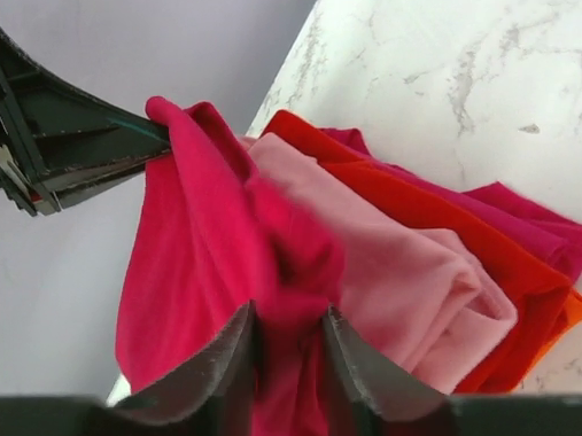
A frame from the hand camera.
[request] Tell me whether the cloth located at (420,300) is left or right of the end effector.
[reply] right
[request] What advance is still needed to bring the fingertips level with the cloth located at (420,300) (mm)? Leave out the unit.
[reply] 24
